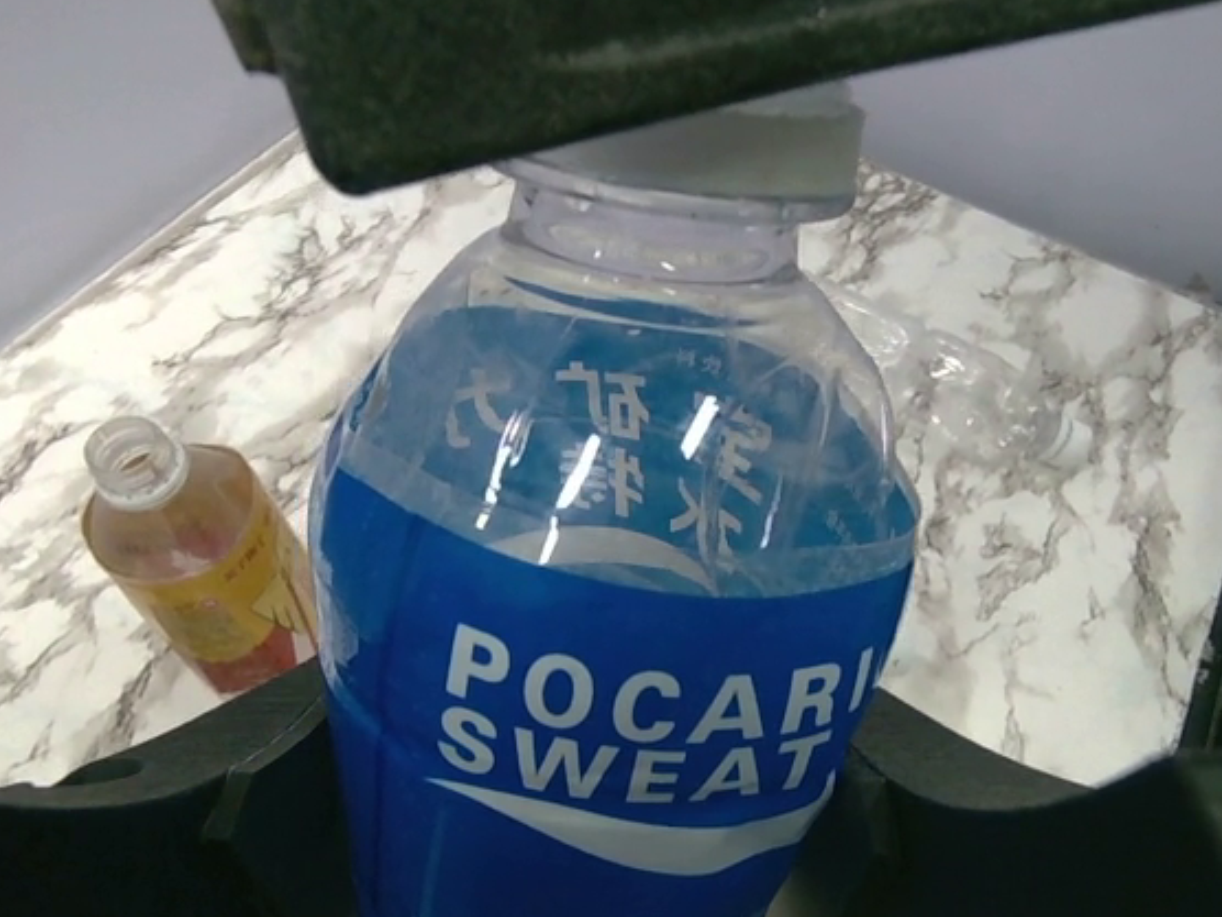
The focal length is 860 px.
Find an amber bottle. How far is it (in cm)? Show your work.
Position in the image: (187, 546)
Opposite edges: (135, 603), (266, 490)
Span in pixels = √((266 − 135)² + (603 − 490)²) = 173 px
Real span ≈ 6.5 cm
Distance from the camera = focal length × real span / span in pixels = 860 × 6.5 / 173 = 32.3 cm
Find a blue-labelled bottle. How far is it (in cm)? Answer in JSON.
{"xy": [616, 693], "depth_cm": 6.4}
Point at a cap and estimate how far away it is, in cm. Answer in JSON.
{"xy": [759, 150], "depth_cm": 6.7}
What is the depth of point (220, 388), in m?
0.537
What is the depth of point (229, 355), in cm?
55.1
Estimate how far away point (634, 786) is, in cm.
6.8
